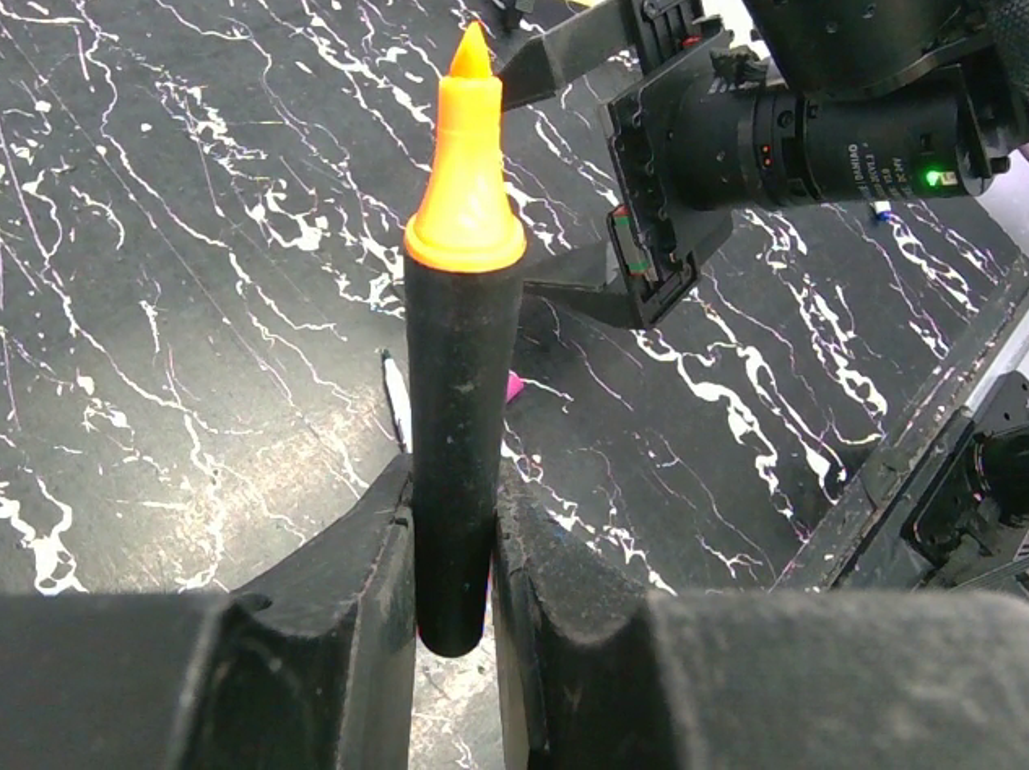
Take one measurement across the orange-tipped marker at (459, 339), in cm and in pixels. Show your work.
Actual span ≈ 1.4 cm
Opposite edges: (408, 339), (514, 339)
Span in the image = 514 - 408 = 106 px
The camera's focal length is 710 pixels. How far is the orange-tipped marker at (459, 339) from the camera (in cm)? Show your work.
Distance = focal length × actual span / span in the image = 710 × 1.4 / 106 = 9.4 cm
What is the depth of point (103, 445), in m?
0.309
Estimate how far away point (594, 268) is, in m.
0.345
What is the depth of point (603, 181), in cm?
46.7
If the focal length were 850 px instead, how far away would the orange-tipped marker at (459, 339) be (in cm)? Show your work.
Distance = focal length × actual span / span in the image = 850 × 1.4 / 106 = 11.2 cm
